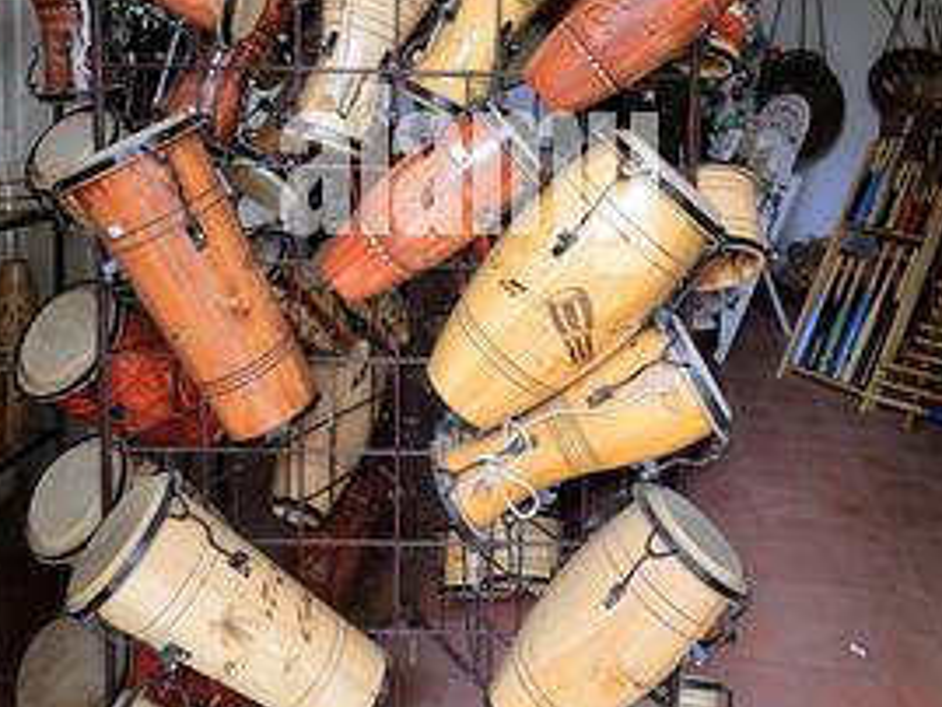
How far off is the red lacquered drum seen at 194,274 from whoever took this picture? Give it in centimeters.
Around 203.7 cm.

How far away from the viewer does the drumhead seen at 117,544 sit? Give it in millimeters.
Around 2054 mm.

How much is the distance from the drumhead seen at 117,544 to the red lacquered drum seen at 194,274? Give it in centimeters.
Around 43.2 cm.

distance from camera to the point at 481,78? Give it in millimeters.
Around 2190 mm.

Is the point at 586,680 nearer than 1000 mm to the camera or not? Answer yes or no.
No.

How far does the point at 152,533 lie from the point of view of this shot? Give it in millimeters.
Around 2032 mm.

